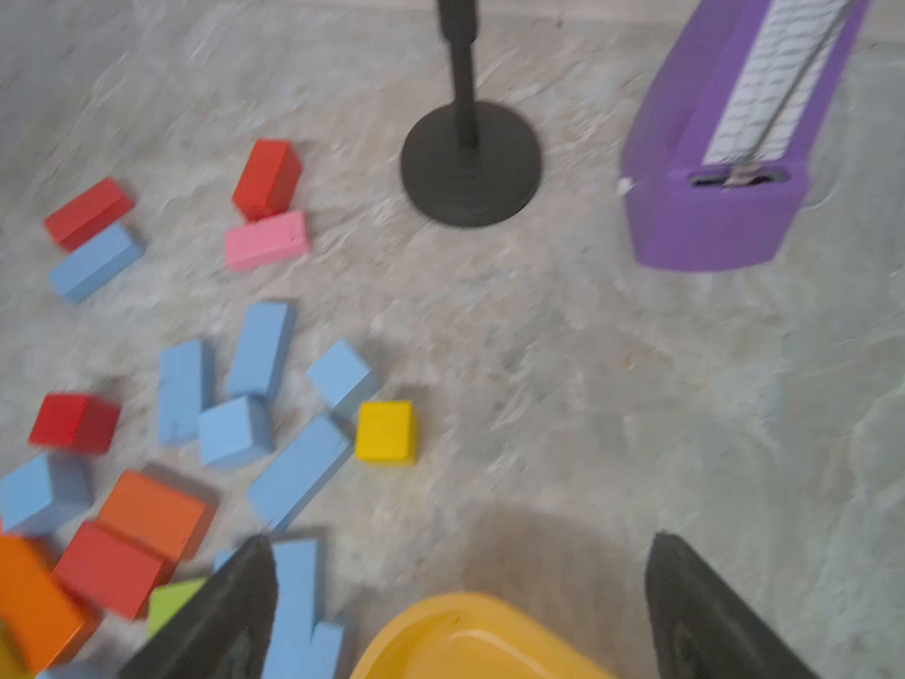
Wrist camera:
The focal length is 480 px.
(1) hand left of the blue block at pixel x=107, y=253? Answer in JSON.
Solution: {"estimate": false}
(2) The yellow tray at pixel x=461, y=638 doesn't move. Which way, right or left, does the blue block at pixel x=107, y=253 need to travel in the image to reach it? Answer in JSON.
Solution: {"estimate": "right"}
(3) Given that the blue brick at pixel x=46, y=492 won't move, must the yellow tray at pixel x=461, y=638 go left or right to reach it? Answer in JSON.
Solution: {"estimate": "left"}
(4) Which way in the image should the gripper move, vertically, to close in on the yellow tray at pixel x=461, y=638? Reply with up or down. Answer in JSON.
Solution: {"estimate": "down"}
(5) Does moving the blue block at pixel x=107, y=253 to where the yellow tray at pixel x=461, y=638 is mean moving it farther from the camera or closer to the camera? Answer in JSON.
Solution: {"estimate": "closer"}
